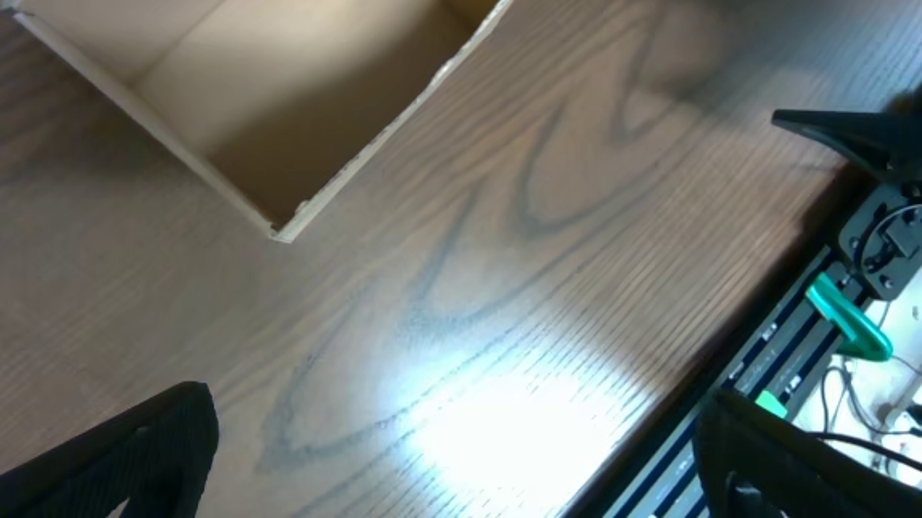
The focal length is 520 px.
the box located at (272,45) alignment move from the tool axis = 11.1 cm to the left, 3.3 cm up.
